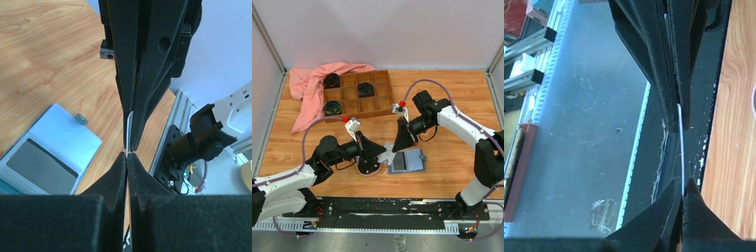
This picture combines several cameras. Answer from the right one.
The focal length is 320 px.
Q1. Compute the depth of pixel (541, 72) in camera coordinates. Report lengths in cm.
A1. About 79.2 cm.

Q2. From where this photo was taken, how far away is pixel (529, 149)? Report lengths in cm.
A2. About 70.6 cm.

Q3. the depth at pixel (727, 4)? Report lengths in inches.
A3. 16.3 in from the camera.

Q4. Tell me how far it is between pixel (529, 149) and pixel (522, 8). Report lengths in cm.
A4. Looks like 317.1 cm.

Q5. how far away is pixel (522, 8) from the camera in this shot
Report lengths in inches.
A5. Estimated at 138.3 in.

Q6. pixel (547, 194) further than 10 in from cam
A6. yes

